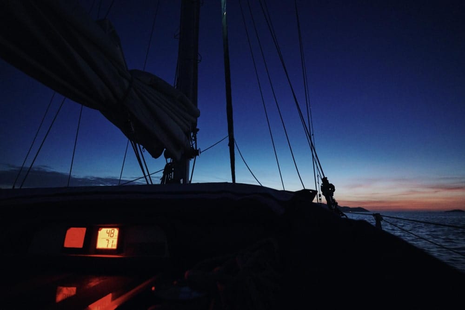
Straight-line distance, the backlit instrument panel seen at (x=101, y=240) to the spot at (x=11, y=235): 32 cm.
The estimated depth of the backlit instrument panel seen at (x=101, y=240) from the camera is 93 cm.
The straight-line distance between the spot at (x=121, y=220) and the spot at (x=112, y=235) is 6 cm.
